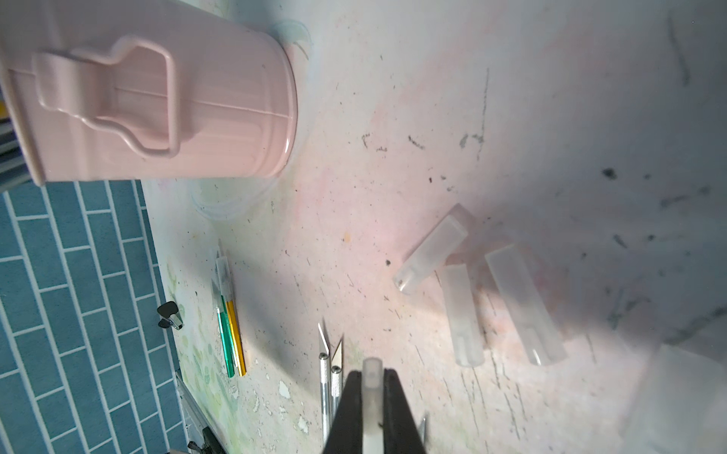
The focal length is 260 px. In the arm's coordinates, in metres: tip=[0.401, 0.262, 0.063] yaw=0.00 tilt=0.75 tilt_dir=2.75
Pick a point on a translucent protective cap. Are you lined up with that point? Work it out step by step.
Translucent protective cap: at (372, 378)
Where the gripper would land if it went straight down: (431, 325)
Offset right in the image ≈ 0.006 m (as if seen from straight overhead; perspective puts the point's pixel left of the landing spot)
Offset up in the image ≈ 0.007 m (as if seen from straight overhead; perspective puts the point's pixel below the landing spot)
Image right, in the arm's axes = (cos(yaw), sin(yaw)) = (cos(0.00), sin(0.00)) = (1.000, 0.000)
Image up, in the arm's axes = (-sin(yaw), cos(yaw)) = (0.000, 1.000)
Move = offset right · image right + offset up · image up = 0.006 · (1.000, 0.000) + 0.007 · (0.000, 1.000) = (0.006, 0.007) m
New position = tip + move = (0.401, 0.262) + (0.006, 0.007) = (0.407, 0.269) m
Length of the move = √(0.006² + 0.007²) = 0.009 m
Lined up (within 0.02 m)? 0.009 < 0.02, so yes
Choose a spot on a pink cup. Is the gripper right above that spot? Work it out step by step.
Pink cup: at (157, 98)
Where the gripper would land if it went straight down: (431, 325)
Offset right in the image ≈ -0.095 m
Offset up in the image ≈ 0.101 m
Image right, in the arm's axes = (cos(yaw), sin(yaw)) = (cos(0.00), sin(0.00)) = (1.000, 0.000)
Image up, in the arm's axes = (-sin(yaw), cos(yaw)) = (0.000, 1.000)
Move = offset right · image right + offset up · image up = -0.095 · (1.000, 0.000) + 0.101 · (0.000, 1.000) = (-0.095, 0.101) m
New position = tip + move = (0.401, 0.262) + (-0.095, 0.101) = (0.306, 0.363) m
Length of the move = √((-0.095)² + 0.101²) = 0.139 m
Lined up (within 0.02 m)? 0.139 ≥ 0.02, so no
